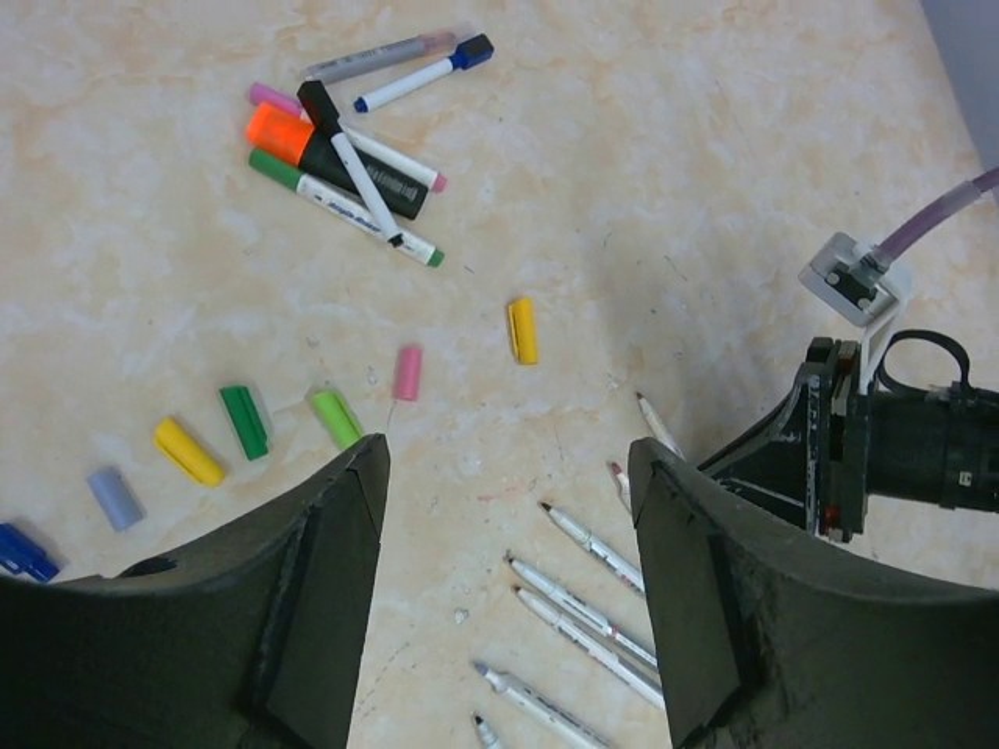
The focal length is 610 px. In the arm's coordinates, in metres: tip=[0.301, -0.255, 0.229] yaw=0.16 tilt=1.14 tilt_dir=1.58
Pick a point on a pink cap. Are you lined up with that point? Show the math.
Pink cap: pixel (411, 358)
Spot straight below the gripper: (399, 495)
Gap right in the picture ≈ 0.002 m
Gap up in the picture ≈ 0.078 m
Picture right, in the arm's axes = (cos(yaw), sin(yaw)) = (cos(0.16), sin(0.16)) = (0.987, 0.159)
Picture up, in the arm's axes = (-sin(yaw), cos(yaw)) = (-0.159, 0.987)
Move = gap right · picture right + gap up · picture up = 0.002 · (0.987, 0.159) + 0.078 · (-0.159, 0.987) = (-0.010, 0.077) m
New position = tip + move = (0.301, -0.255) + (-0.010, 0.077) = (0.291, -0.178) m
Length of the move = √((-0.010)² + 0.077²) = 0.078 m
Lined up (within 0.02 m)? 0.078 ≥ 0.02, so no
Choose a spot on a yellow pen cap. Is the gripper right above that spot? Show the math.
Yellow pen cap: pixel (175, 440)
Spot straight below the gripper: (399, 495)
Gap right in the picture ≈ -0.116 m
Gap up in the picture ≈ 0.024 m
Picture right, in the arm's axes = (cos(yaw), sin(yaw)) = (cos(0.16), sin(0.16)) = (0.987, 0.159)
Picture up, in the arm's axes = (-sin(yaw), cos(yaw)) = (-0.159, 0.987)
Move = gap right · picture right + gap up · picture up = -0.116 · (0.987, 0.159) + 0.024 · (-0.159, 0.987) = (-0.118, 0.005) m
New position = tip + move = (0.301, -0.255) + (-0.118, 0.005) = (0.183, -0.250) m
Length of the move = √((-0.118)² + 0.005²) = 0.118 m
Lined up (within 0.02 m)? 0.118 ≥ 0.02, so no
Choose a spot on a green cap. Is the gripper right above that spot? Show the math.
Green cap: pixel (238, 398)
Spot straight below the gripper: (399, 495)
Gap right in the picture ≈ -0.089 m
Gap up in the picture ≈ 0.047 m
Picture right, in the arm's axes = (cos(yaw), sin(yaw)) = (cos(0.16), sin(0.16)) = (0.987, 0.159)
Picture up, in the arm's axes = (-sin(yaw), cos(yaw)) = (-0.159, 0.987)
Move = gap right · picture right + gap up · picture up = -0.089 · (0.987, 0.159) + 0.047 · (-0.159, 0.987) = (-0.095, 0.032) m
New position = tip + move = (0.301, -0.255) + (-0.095, 0.032) = (0.206, -0.223) m
Length of the move = √((-0.095)² + 0.032²) = 0.100 m
Lined up (within 0.02 m)? 0.100 ≥ 0.02, so no
